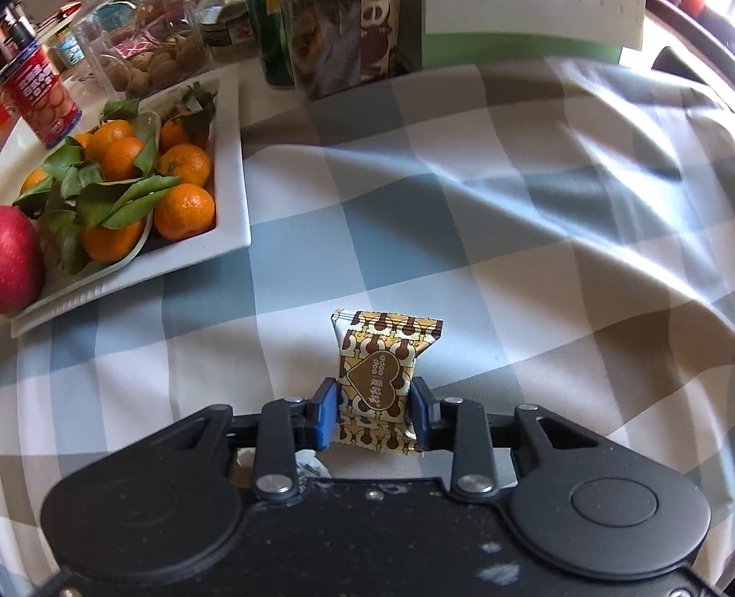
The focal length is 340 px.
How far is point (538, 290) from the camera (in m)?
0.19
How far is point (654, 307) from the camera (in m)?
0.17
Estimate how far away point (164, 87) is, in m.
0.25
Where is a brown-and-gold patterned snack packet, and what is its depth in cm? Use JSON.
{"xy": [381, 347], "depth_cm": 13.0}
